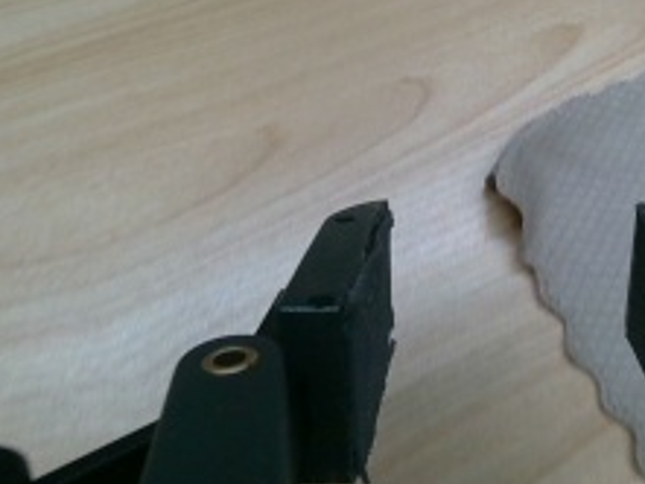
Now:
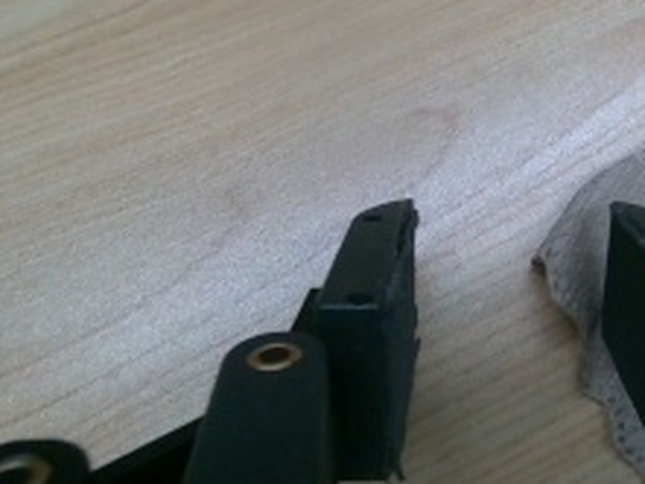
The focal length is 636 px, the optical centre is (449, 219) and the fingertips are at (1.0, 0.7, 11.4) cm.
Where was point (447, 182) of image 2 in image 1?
[420, 128]
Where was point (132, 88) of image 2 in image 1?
[192, 57]
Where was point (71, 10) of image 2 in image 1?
[144, 1]
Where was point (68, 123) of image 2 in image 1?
[144, 79]
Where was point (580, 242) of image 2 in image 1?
[516, 167]
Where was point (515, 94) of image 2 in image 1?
[471, 71]
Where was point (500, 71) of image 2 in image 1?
[461, 55]
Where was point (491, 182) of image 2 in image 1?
[453, 129]
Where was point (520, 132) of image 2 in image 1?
[475, 96]
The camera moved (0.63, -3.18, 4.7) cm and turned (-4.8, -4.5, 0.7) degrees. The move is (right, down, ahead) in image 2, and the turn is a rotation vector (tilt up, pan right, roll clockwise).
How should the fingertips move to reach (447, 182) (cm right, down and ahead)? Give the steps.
In image 1: (420, 128)
Lens distortion: small
Without the rotation = (420, 128) rotated by (4.8, 4.5, -0.7) degrees = (468, 73)
Disparity in y = 73 - 182 = -109 px
Pixels from centre = 73 - 219 = -146 px
Depth = (focal length × move down - pixels from centre × move ahead) / disparity = (636 × (-3.18) - (-146) × 4.7) / (-109) = (-2022.48 - (-686.2)) / (-109) = -1336.28 / (-109) = 12.3 cm
Right of the camera = (x - centre x) × depth / focal length = (447 - 449) × 12.3 / 636 = 0.0 cm
Down from the camera = (y - centre y) × depth / focal length = (182 - 219) × 12.3 / 636 = -0.7 cm
From the fingertips = (right, down, depth) - fingertips = (0.0, -0.7, 12.3) - (1.0, 0.7, 11.4) = (-1.0, -1.4, 0.9) cm
Is that point where the fingertips would close? maybe
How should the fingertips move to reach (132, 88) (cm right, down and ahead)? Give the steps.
In image 1: (192, 57)
Lens distortion: small
Without the rotation = (192, 57) rotated by (4.8, 4.5, -0.7) degrees = (241, 7)
Disparity in x = 241 - 132 = 109 px
Pixels from centre = 241 - 449 = -208 px
Depth = (focal length × move right - pixels from centre × move ahead) / disparity = (636 × 0.63 - (-208) × 4.7) / 109 = (400.68 - (-977.6)) / 109 = 1378.28 / 109 = 12.6 cm
Right of the camera = (x - centre x) × depth / focal length = (132 - 449) × 12.6 / 636 = -6.3 cm
Down from the camera = (y - centre y) × depth / focal length = (88 - 219) × 12.6 / 636 = -2.6 cm
From the fingertips = (right, down, depth) - fingertips = (-6.3, -2.6, 12.6) - (1.0, 0.7, 11.4) = (-7.3, -3.3, 1.2) cm
Is that point where the fingertips would close? no
